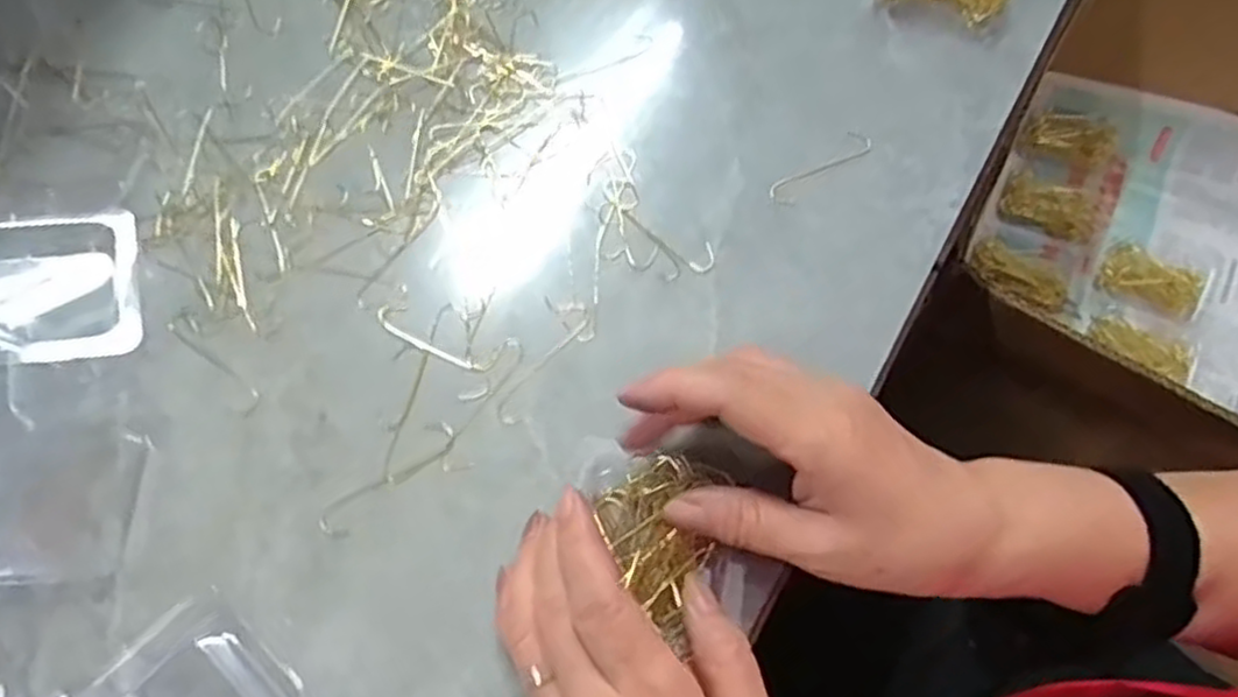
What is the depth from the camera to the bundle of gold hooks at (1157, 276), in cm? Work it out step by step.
Opposite edges: (1102, 261), (1201, 300)
Real size parallel to the image plane ≈ 8.3 cm
Size in the image = √((1201 − 1102)² + (300 − 261)²) = 106 px
Focal length ≈ 830 px
Distance = focal length × real size / size in the image = 830 × 8.3 / 106 = 65.0 cm
